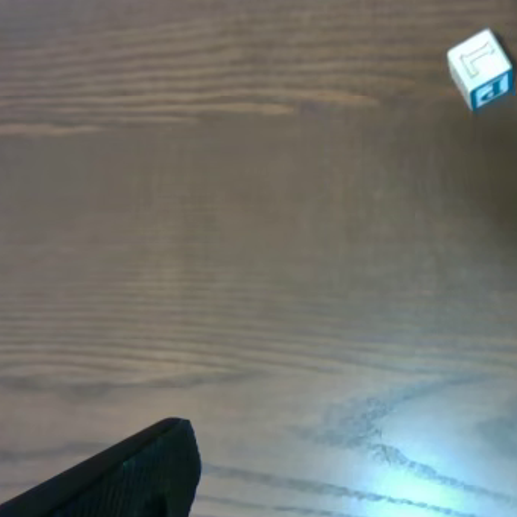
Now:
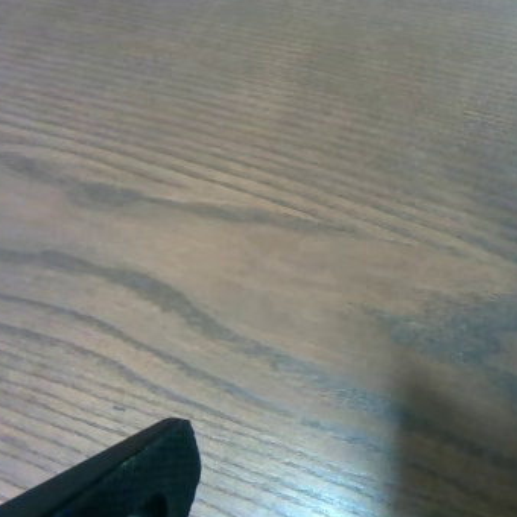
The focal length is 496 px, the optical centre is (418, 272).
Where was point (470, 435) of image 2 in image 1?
[374, 490]
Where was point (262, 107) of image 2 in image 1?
[165, 287]
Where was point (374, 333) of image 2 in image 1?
[299, 442]
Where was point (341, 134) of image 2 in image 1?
[229, 296]
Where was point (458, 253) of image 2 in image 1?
[335, 370]
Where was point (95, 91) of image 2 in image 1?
[38, 306]
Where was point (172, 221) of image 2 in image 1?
[141, 398]
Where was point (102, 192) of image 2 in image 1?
[84, 389]
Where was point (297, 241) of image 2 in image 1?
[229, 390]
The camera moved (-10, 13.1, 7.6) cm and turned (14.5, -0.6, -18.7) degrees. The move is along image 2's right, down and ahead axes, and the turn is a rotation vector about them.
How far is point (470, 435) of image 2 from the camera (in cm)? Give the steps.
Match in image 1: (374, 490)
Lens distortion: small
Without the rotation = (374, 490) rotated by (-14.5, 0.6, 18.7) degrees = (272, 629)
Disparity in x = 272 - 470 = -198 px
Pixels from centre = 272 - 418 = -146 px
Depth = (focal length × move right - pixels from centre × move ahead) / disparity = (496 × (-10) - (-146) × 7.6) / (-198) = (-4960 - (-1109.6)) / (-198) = -3850.4 / (-198) = 19.4 cm
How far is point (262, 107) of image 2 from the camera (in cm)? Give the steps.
Match in image 1: (165, 287)
Lens distortion: small
Without the rotation = (165, 287) rotated by (-14.5, 0.6, 18.7) degrees = (155, 329)
Disparity in y = 329 - 107 = 222 px
Pixels from centre = 329 - 272 = 57 px
Depth = (focal length × move down - pixels from centre × move ahead) / disparity = (496 × 13.1 - 57 × 7.6) / 222 = (6497.6 - 433.2) / 222 = 6064.4 / 222 = 27.3 cm
